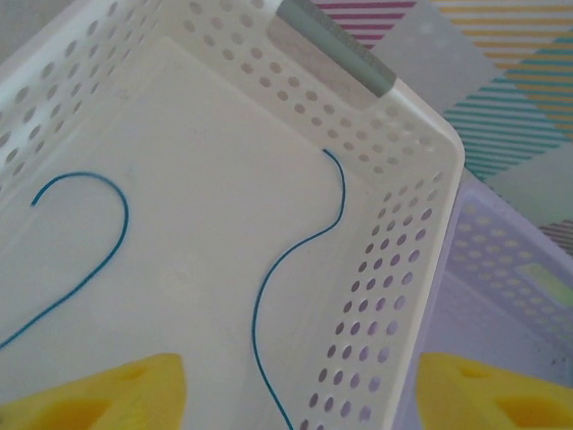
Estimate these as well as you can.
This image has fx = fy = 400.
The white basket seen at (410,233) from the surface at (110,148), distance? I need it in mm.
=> 185
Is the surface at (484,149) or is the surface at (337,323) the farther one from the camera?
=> surface at (484,149)
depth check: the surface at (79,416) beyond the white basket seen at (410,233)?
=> no
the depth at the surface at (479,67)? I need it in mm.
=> 315
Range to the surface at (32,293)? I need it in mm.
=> 198
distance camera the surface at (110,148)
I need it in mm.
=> 235
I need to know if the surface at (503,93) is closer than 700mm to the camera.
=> yes
